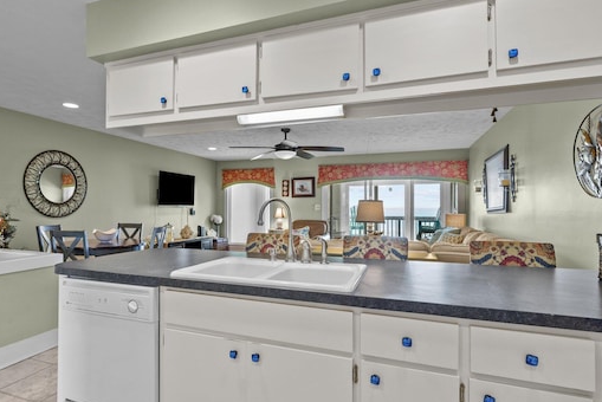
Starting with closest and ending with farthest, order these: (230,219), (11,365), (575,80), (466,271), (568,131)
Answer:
(575,80), (466,271), (11,365), (568,131), (230,219)

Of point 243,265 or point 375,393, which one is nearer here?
point 375,393

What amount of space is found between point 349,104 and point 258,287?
961 mm

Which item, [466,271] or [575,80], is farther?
[466,271]

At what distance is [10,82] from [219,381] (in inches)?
140

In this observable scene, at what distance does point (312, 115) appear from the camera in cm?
177

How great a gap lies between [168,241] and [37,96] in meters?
2.95

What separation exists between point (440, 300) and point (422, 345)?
16 centimetres

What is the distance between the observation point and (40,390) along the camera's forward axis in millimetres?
2094

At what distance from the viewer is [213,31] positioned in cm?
176

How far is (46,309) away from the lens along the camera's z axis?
9.05 feet

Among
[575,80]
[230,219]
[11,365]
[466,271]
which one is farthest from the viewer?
[230,219]

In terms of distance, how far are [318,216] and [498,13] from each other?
21.2 ft

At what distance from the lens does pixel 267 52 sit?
1.76m

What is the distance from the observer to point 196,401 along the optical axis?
143cm

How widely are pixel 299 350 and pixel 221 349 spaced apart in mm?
347

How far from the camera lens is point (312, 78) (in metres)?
1.67

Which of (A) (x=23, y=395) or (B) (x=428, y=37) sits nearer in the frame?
(B) (x=428, y=37)

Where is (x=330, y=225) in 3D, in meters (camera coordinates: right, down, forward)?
(0.65, 0.56, 7.91)

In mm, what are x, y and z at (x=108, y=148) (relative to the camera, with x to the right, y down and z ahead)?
(-3175, -865, 5298)

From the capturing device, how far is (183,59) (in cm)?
190

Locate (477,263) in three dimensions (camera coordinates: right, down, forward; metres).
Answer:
(1.12, 0.40, 2.28)

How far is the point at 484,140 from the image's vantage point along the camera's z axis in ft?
19.1
